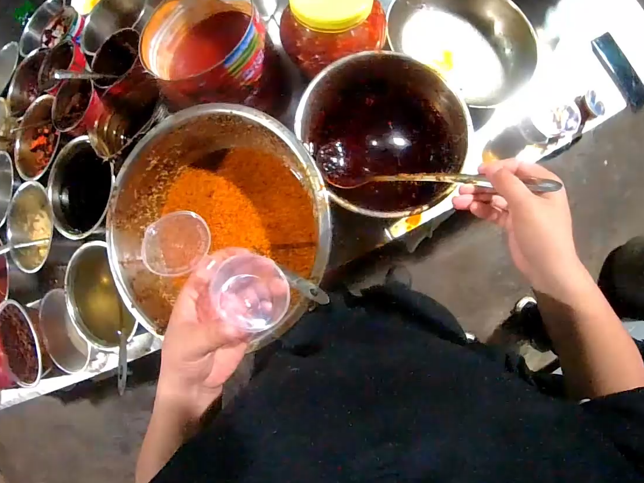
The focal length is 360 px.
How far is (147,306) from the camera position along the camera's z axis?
0.418 meters

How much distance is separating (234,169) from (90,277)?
0.306 metres

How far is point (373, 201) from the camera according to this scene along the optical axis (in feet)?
1.513

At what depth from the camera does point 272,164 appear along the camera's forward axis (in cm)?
47.4

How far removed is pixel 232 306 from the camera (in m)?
0.304

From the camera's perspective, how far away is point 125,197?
1.419ft

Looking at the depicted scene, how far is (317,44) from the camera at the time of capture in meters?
0.378

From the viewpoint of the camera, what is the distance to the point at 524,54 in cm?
43.8

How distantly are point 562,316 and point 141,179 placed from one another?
1.720ft

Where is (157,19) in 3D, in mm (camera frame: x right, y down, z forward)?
(-222, -289, 373)

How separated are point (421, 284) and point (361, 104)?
3.197ft

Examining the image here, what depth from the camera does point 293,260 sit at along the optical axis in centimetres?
49.0

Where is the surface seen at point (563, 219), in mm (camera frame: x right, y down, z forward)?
(207, -15, 257)

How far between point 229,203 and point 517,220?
37.1 centimetres

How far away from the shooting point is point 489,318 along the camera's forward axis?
1.301m

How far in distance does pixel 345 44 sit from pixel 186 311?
13.21 inches

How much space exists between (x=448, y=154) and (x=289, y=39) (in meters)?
0.247

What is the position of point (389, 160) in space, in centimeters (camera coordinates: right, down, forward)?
(8.5, -10.2, 43.9)
